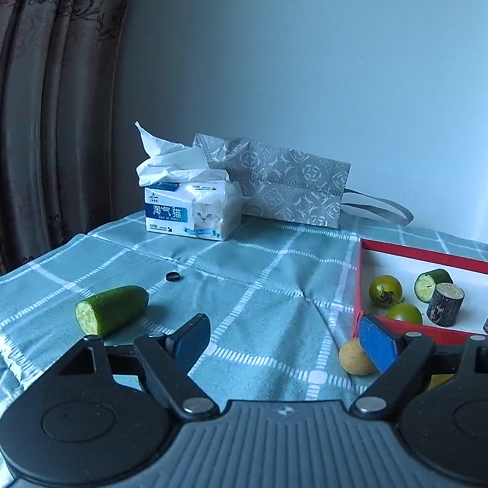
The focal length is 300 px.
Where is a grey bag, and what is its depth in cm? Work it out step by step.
Position in the image: (291, 185)
Edges: (293, 221), (309, 153)
Size in the image = sqrt((309 - 293)^2 + (221 - 153)^2) = 70 px
True size ≈ 11.8 cm
Depth = focal length * true size / size in the image = 300 * 11.8 / 70 = 50.6 cm
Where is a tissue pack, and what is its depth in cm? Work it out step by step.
Position in the image: (206, 210)
Edges: (193, 182), (194, 237)
Size in the image = sqrt((194 - 193)^2 + (237 - 182)^2) = 55 px
True size ≈ 7.8 cm
Depth = focal length * true size / size in the image = 300 * 7.8 / 55 = 42.5 cm
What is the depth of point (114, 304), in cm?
20.7
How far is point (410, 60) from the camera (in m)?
0.611
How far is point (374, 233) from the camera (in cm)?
52.4
